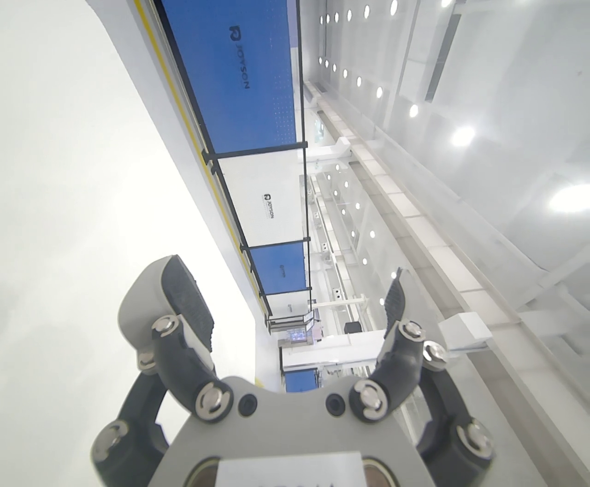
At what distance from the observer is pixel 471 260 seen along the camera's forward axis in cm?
282.1

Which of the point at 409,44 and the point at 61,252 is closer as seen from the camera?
the point at 61,252

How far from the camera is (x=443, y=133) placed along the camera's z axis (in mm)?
3007

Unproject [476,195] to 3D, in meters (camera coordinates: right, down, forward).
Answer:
(2.495, -0.659, 2.697)

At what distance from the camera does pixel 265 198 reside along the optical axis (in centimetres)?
194.8

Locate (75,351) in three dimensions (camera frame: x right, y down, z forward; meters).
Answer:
(-0.194, 0.098, 0.189)

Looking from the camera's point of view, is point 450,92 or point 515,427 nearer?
point 515,427

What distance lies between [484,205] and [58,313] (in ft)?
12.16

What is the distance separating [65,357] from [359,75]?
21.056ft

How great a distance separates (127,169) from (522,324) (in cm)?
362.3

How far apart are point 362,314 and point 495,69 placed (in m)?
4.28

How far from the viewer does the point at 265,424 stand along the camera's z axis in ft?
0.18

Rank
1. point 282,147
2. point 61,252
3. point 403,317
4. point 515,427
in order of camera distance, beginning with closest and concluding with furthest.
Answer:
point 403,317 < point 61,252 < point 282,147 < point 515,427

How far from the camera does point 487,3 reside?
89.02 inches

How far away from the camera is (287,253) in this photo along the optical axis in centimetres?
236.2

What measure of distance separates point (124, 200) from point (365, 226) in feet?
16.21

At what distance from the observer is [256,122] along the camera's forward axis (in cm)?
149.3

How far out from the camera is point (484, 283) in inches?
103.29

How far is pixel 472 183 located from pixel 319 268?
3.27 m

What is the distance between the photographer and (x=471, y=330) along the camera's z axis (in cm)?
222.1

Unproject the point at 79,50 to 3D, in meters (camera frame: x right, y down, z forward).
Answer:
(-0.214, -0.200, 0.211)

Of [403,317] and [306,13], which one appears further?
[306,13]

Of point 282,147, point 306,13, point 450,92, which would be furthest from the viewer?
point 306,13
